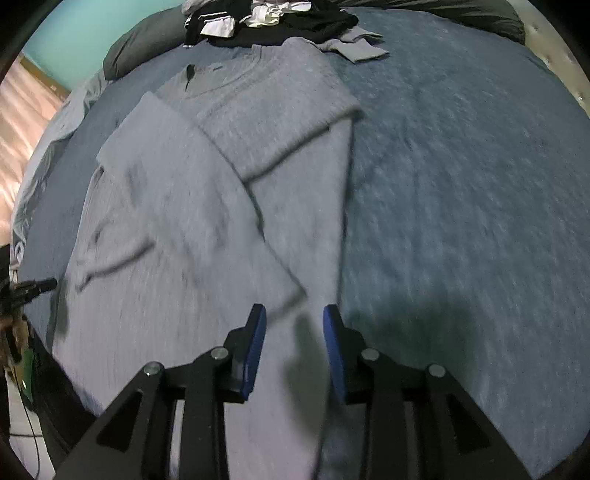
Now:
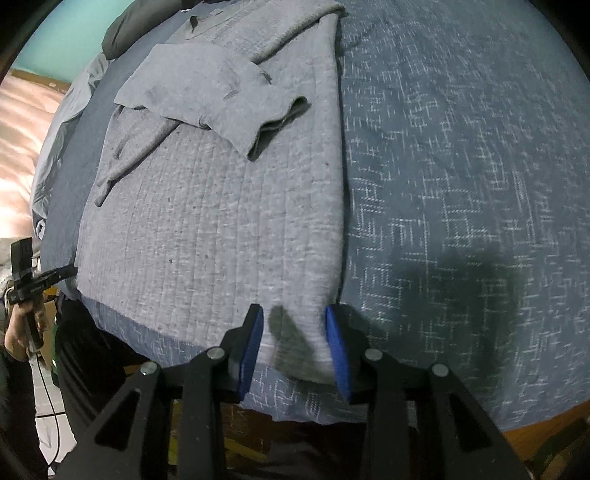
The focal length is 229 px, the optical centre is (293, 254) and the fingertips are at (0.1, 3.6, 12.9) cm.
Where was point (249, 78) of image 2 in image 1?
[239, 222]
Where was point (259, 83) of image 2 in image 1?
[251, 239]
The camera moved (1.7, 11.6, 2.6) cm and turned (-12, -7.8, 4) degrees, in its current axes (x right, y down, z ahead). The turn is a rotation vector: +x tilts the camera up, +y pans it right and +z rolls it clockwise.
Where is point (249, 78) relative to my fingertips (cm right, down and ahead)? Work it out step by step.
In image 1: (239, 222)
Lens distortion: too large to triangulate
Estimated depth ≈ 19.3 cm
Right of the camera ≈ -4.9 cm
Down from the camera ≈ -19.4 cm
From the fingertips = (right, down, depth) - fingertips = (-4.9, -19.4, 19.3) - (0.1, 3.6, 12.9) = (-5.0, -23.0, 6.4) cm
Would closing now pinch that exact spot? no
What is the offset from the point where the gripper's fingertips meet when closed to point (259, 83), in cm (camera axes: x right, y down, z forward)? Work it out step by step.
In image 1: (251, 239)
Lens distortion: too large to triangulate
Estimated depth ≈ 18.4 cm
Right of the camera ≈ -3.5 cm
Down from the camera ≈ -17.5 cm
From the fingertips = (right, down, depth) - fingertips = (-3.5, -17.5, 18.4) - (0.1, 3.6, 12.9) = (-3.6, -21.1, 5.5) cm
Would closing now pinch that exact spot? no
